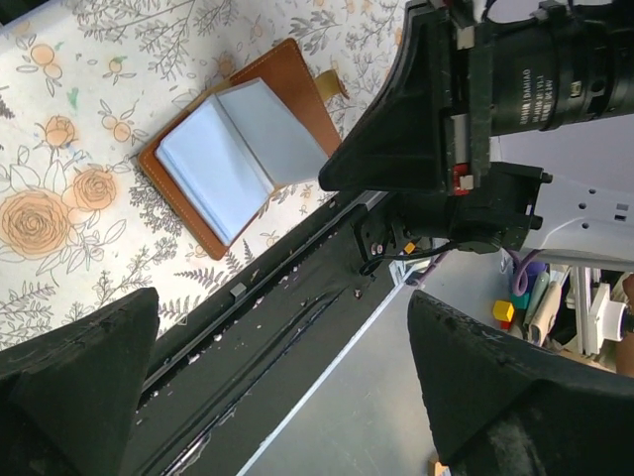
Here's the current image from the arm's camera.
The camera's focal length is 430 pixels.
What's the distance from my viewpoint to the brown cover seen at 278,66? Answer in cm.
Approx. 32.4 centimetres.

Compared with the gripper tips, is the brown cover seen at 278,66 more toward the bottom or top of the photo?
Top.

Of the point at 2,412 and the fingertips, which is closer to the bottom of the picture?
The point at 2,412.

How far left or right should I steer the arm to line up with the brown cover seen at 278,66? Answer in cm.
Left 0.3 centimetres.

